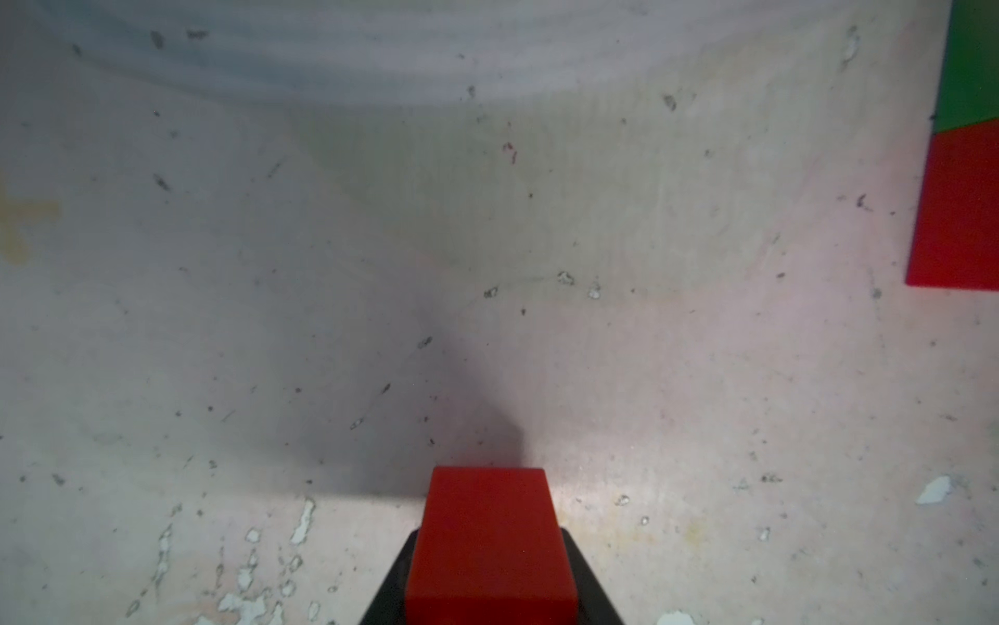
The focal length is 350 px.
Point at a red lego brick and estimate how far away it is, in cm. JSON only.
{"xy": [490, 574], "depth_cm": 6.8}
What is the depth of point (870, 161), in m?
0.10
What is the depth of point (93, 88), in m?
0.08
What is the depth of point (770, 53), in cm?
8.8
